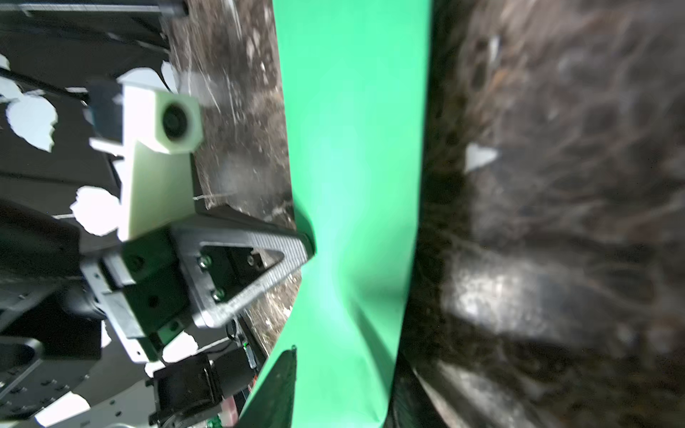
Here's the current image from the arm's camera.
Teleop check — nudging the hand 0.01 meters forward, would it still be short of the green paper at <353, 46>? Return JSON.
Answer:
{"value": true}
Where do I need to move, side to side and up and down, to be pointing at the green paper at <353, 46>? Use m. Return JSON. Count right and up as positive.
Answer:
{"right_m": 0.004, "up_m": 0.099}
